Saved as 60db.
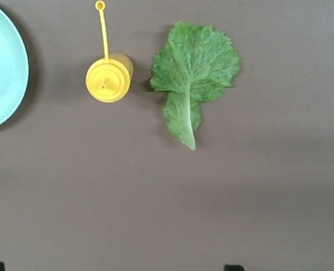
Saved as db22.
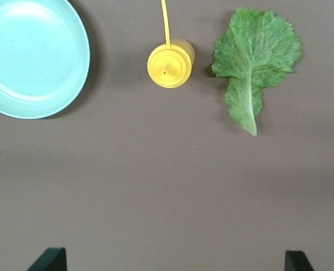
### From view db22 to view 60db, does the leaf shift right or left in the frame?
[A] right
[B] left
[B] left

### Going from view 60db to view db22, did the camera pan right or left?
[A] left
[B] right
[A] left

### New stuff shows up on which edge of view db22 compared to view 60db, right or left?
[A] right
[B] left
[B] left

